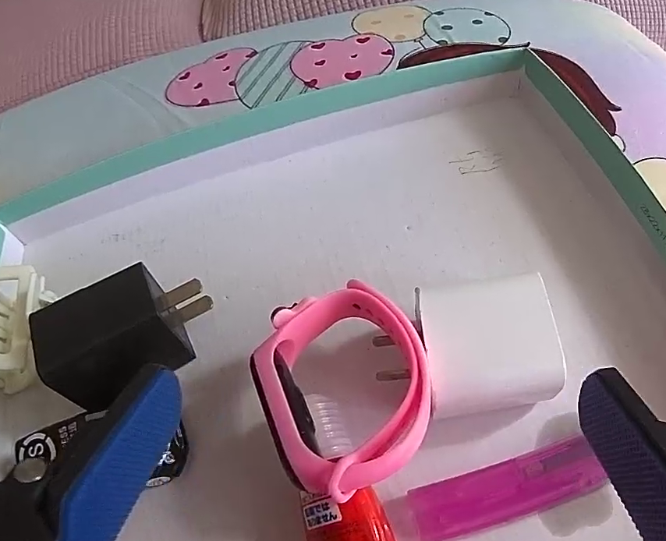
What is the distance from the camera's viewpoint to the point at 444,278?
0.18 m

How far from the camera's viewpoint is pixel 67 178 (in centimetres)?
20.4

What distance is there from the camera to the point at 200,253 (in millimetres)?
204

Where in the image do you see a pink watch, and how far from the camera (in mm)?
[360,381], 165 mm

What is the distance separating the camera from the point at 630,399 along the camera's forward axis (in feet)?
0.28

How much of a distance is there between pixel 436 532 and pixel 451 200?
13.2 cm

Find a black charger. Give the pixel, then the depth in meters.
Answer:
(111, 342), 0.147 meters

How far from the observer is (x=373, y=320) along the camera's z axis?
154 mm

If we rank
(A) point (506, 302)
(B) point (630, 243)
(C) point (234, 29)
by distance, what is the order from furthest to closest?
(C) point (234, 29)
(B) point (630, 243)
(A) point (506, 302)

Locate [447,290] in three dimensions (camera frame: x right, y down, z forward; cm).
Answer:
(3.6, 0.7, 14.8)

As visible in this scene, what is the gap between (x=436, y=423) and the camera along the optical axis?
0.15 m

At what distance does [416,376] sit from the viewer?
0.13 metres

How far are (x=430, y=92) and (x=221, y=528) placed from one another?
0.21 m

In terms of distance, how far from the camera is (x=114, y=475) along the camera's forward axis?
8.2 centimetres

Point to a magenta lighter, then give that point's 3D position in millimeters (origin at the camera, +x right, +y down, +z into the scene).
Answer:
[508,490], at (52, 69, 130)

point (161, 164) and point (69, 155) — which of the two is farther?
point (69, 155)

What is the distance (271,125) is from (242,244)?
5.7 centimetres

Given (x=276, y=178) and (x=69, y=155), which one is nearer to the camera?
(x=276, y=178)

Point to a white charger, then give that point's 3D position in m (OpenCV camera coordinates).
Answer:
[493,350], at (0.047, 0.024, 0.136)

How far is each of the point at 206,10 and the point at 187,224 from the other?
326mm

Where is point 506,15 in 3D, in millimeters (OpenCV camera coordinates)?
(117, -173, 279)

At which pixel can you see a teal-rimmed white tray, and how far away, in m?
(664, 225), 0.149 m
